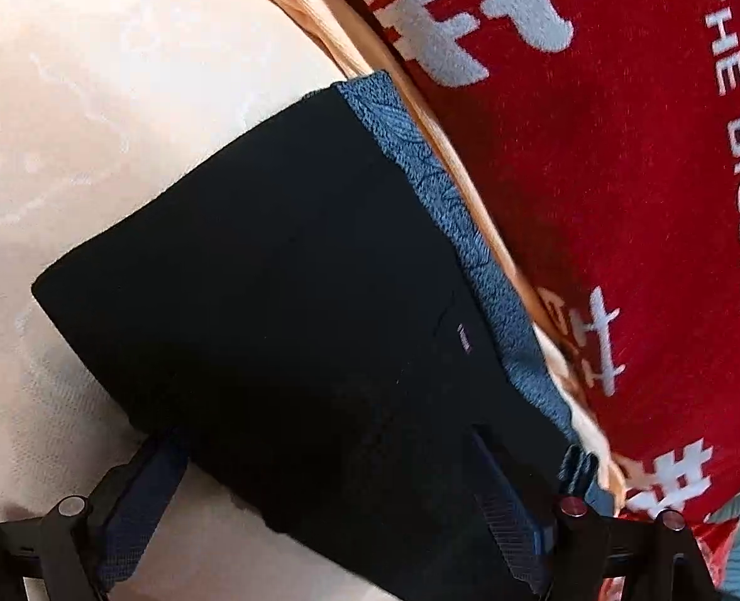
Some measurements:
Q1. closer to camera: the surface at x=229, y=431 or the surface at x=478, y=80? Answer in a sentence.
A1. In this photo, of the surface at x=229, y=431 and the surface at x=478, y=80, the one closer to the camera is the surface at x=229, y=431.

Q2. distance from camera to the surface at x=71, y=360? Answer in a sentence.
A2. Seen from the camera, the surface at x=71, y=360 lies at a depth of 0.085 m.

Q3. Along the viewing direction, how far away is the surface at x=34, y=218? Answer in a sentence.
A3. From where the picture was taken, the surface at x=34, y=218 is about 0.079 m away.

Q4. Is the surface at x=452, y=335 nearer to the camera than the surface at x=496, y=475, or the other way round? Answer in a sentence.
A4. Of the surface at x=452, y=335 and the surface at x=496, y=475, the one nearer the lens is the surface at x=496, y=475.

